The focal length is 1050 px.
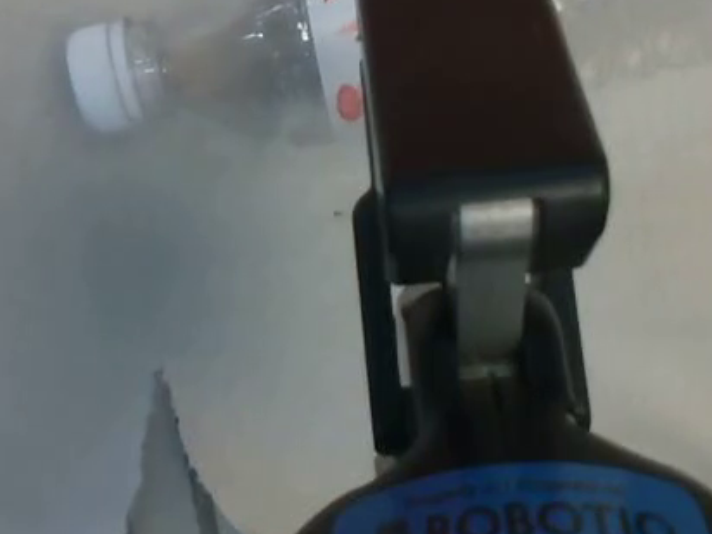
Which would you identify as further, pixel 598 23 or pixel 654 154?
pixel 654 154

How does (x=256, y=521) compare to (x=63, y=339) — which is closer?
(x=63, y=339)

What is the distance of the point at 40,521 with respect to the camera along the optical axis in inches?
18.71

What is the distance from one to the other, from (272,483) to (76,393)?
0.338ft

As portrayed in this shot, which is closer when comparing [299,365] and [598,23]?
[598,23]

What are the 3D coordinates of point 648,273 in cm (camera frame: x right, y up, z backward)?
(12.1, -0.3, -44.6)

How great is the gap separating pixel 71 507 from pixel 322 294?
0.527ft

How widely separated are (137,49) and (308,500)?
256 millimetres

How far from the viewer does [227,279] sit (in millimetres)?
413

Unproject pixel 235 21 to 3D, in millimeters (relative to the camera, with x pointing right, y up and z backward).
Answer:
(-40, 81, -351)

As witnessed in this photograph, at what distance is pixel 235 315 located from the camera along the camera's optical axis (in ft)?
1.391

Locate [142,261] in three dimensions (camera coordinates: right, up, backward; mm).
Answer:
(-82, 2, -401)

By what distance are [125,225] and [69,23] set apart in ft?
0.263

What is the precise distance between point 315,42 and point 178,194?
116 millimetres

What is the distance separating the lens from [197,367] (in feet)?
1.432

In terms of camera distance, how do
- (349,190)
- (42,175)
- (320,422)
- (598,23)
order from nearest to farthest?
(598,23), (42,175), (349,190), (320,422)

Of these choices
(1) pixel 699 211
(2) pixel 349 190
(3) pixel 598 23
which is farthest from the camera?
(1) pixel 699 211

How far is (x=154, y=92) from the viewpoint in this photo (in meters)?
0.320

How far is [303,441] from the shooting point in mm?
472

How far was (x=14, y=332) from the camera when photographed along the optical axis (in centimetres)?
41.1

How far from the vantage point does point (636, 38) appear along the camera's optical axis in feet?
0.998

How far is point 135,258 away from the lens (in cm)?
40.0

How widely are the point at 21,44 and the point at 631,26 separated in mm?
190
